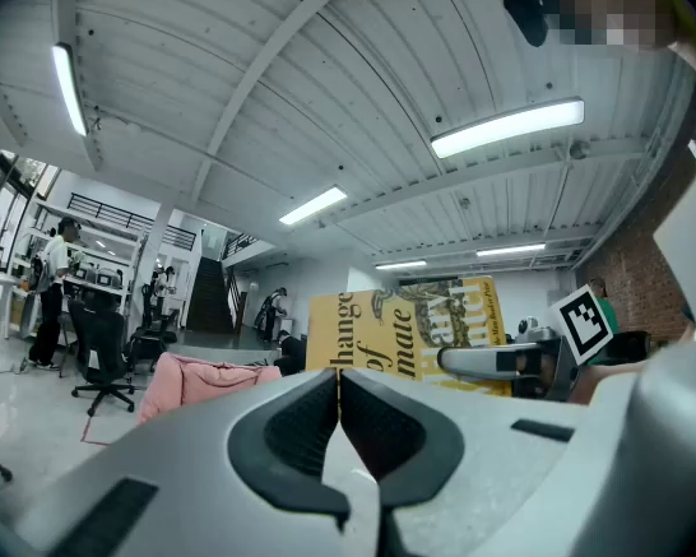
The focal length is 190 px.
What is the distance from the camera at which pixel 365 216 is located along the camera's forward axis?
111.30 inches

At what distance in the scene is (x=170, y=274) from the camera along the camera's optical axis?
382.5 cm

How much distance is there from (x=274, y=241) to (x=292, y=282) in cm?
148.5

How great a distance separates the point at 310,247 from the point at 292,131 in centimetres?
309.4

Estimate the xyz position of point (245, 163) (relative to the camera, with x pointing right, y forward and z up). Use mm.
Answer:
(-1268, 2000, 1444)

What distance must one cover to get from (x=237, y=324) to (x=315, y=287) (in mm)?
2430

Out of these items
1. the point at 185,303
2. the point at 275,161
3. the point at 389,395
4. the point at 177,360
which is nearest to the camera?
the point at 389,395

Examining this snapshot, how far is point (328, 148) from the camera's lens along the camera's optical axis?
5.899 ft

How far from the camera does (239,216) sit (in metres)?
3.286

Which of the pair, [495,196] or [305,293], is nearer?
[495,196]

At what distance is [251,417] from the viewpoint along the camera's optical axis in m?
0.055

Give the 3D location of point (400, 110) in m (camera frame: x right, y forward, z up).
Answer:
(0.467, 1.295, 1.423)

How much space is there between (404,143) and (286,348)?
11.363 ft

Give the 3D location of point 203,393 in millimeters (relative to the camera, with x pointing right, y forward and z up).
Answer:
(-678, 692, -551)

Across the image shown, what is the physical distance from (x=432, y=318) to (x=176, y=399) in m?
1.060

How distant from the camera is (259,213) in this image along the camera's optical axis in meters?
3.213

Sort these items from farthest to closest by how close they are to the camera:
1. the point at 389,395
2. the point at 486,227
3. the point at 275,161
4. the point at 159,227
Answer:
the point at 486,227
the point at 159,227
the point at 275,161
the point at 389,395

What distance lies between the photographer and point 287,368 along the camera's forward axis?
316.1 centimetres

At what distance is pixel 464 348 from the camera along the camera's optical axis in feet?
0.587

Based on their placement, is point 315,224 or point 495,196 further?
point 315,224

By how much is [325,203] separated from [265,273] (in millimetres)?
4335

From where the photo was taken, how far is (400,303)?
23.0 centimetres

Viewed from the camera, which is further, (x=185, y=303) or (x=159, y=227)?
(x=185, y=303)
